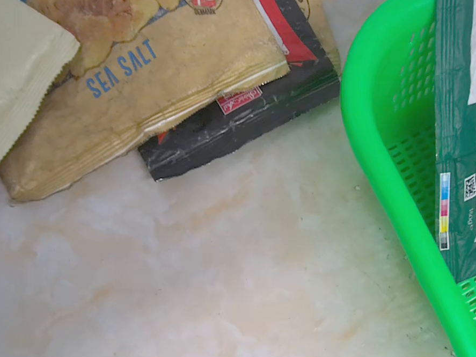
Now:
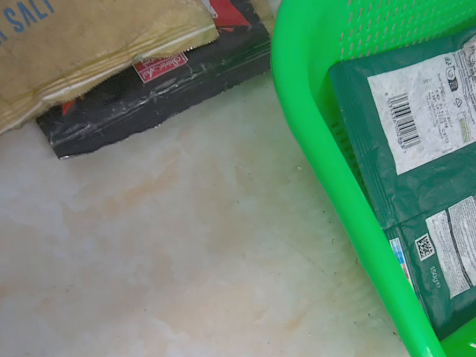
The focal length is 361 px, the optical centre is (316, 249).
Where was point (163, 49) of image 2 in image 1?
[241, 84]
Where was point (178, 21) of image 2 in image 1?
[256, 60]
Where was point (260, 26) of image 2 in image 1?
[325, 59]
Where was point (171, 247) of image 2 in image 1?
[242, 258]
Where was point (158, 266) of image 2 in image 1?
[230, 275]
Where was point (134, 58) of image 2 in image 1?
[218, 93]
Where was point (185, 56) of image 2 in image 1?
[260, 90]
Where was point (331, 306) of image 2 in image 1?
[386, 318]
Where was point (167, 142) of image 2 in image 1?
[241, 165]
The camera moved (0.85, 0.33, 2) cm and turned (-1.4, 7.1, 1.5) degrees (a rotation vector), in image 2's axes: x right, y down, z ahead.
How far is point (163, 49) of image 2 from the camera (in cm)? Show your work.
Same point in image 1: (241, 84)
Lens distortion: small, but non-square pixels can throw off triangulation
Estimated depth ≈ 22.5 cm
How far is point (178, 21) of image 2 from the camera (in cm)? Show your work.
Same point in image 1: (256, 60)
Lens distortion: small, but non-square pixels can throw off triangulation
Estimated depth ≈ 22.6 cm
